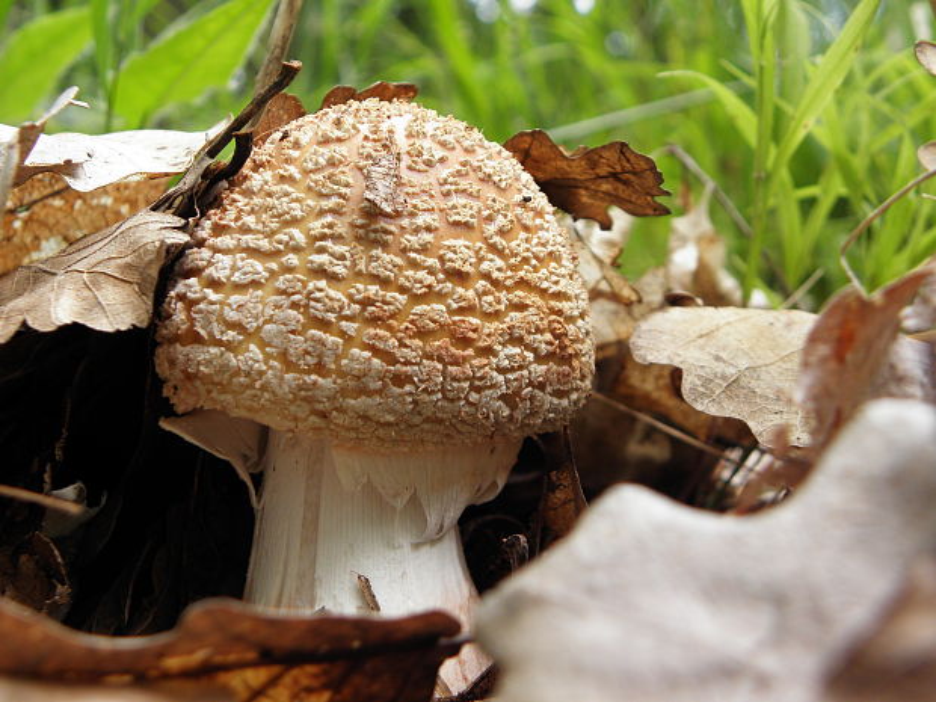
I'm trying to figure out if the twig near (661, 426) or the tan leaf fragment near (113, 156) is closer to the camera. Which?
The tan leaf fragment
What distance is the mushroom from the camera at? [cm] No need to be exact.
17 cm
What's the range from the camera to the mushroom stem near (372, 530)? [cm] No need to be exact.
19 cm
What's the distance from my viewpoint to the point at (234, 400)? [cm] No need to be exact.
18 cm
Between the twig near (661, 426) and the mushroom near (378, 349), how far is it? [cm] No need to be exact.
7 cm
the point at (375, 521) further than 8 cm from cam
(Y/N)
Y
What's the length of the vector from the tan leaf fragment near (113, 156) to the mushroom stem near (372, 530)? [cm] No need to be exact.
7 cm
